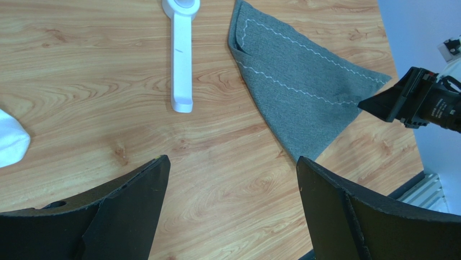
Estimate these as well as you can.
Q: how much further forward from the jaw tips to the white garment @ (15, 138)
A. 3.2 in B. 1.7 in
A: A
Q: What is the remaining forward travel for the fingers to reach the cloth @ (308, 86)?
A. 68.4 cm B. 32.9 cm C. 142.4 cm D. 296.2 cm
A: B
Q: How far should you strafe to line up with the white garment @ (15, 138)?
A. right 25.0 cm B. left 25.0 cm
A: B
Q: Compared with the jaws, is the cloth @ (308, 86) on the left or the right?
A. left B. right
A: B
